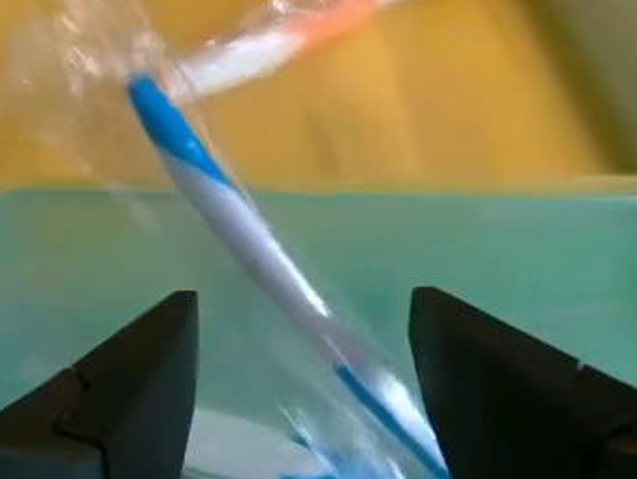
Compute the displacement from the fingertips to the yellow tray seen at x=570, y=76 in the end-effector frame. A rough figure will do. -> The fingertips will meet the yellow tray after a gripper-frame move of 13 centimetres to the right, 1 centimetre up and 18 centimetres forward.
